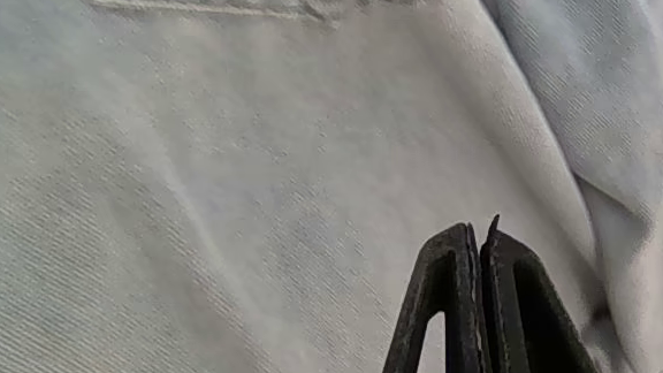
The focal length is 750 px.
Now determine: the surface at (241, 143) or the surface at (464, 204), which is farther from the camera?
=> the surface at (464, 204)
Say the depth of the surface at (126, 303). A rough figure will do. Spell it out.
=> twenty centimetres
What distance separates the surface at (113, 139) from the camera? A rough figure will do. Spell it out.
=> nineteen centimetres
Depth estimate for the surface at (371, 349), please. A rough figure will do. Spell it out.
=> twenty-six centimetres
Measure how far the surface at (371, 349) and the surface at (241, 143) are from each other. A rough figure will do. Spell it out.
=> nine centimetres
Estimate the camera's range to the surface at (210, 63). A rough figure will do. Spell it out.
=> twenty-one centimetres
